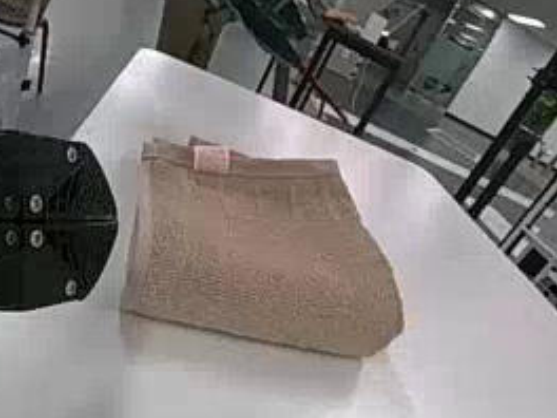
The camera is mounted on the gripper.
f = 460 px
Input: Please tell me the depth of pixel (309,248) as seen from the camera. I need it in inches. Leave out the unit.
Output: 12.4
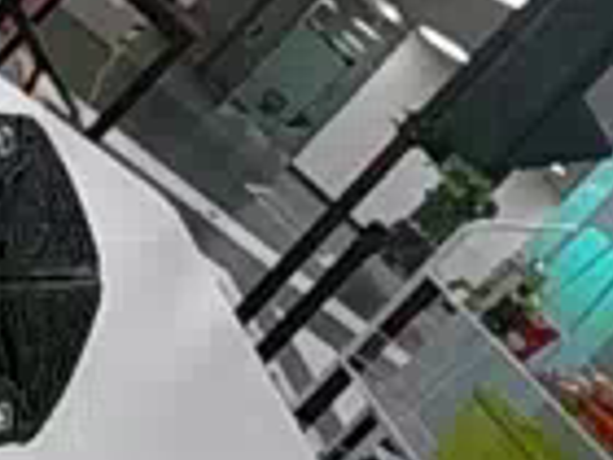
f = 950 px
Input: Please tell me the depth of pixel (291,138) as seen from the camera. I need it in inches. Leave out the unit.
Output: 361.0
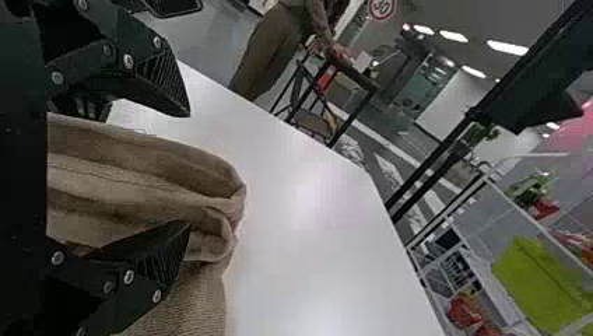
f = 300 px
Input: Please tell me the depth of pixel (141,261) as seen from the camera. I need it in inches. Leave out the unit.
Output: 5.9
